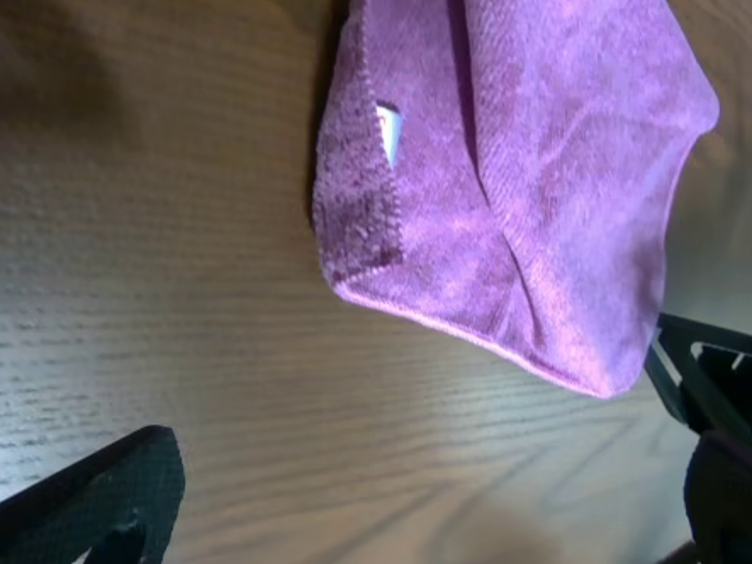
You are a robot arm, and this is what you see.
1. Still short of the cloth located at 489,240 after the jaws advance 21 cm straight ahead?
no
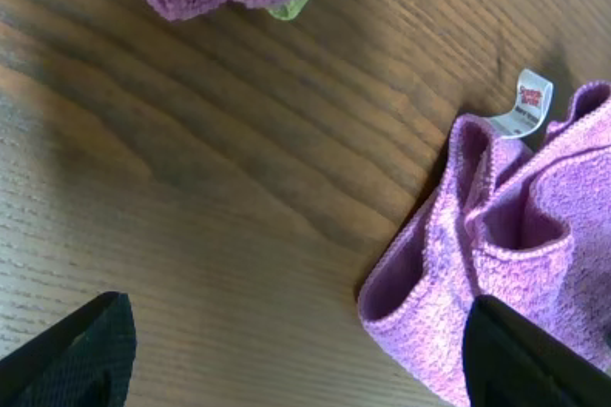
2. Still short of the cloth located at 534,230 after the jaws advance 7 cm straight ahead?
yes
